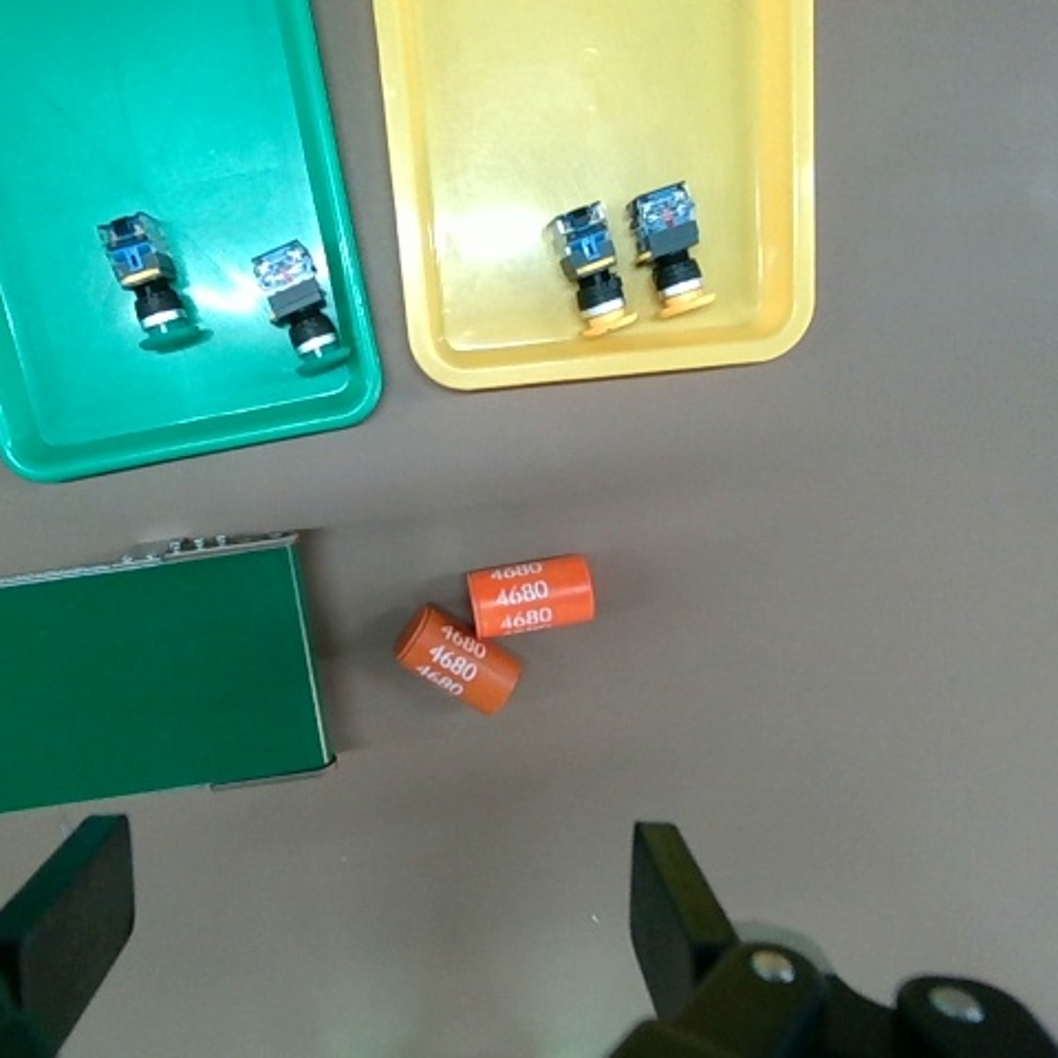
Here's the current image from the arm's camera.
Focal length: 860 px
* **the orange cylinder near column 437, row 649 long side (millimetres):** 86
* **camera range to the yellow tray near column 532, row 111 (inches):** 21
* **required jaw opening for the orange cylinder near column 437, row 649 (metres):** 0.04
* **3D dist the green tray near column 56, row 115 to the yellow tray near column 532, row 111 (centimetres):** 30
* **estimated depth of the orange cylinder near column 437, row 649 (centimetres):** 58
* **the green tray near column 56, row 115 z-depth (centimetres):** 53
